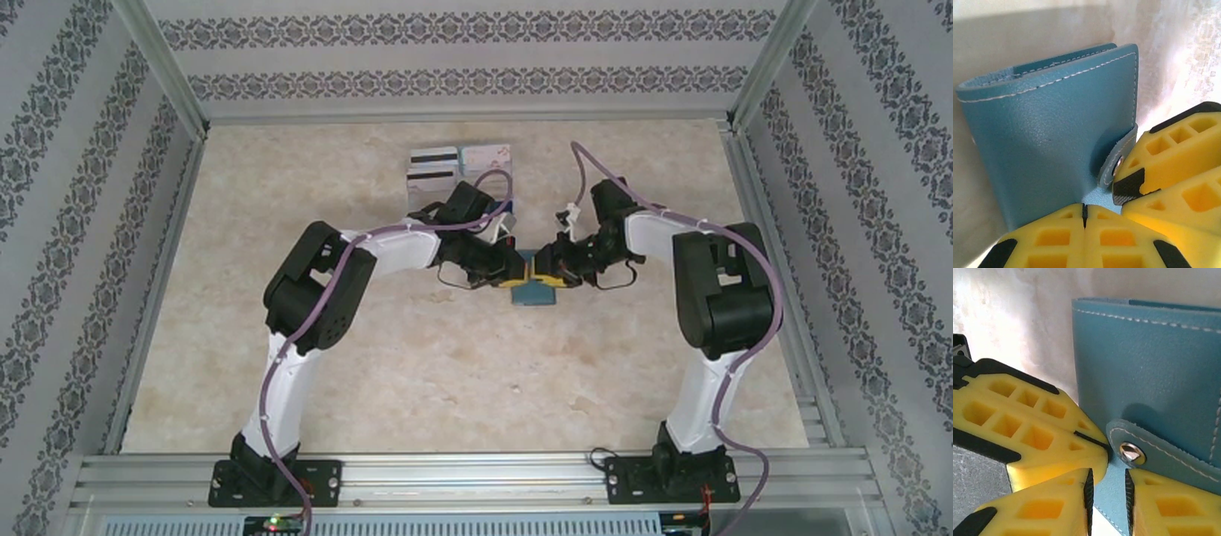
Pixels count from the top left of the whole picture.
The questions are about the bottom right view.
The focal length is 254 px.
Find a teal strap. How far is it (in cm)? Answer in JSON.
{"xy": [1185, 463], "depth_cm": 7.1}
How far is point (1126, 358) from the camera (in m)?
0.082
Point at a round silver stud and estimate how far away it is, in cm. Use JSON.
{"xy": [1131, 453], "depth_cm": 8.6}
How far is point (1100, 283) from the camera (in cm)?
10.9
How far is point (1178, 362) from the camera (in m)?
0.067
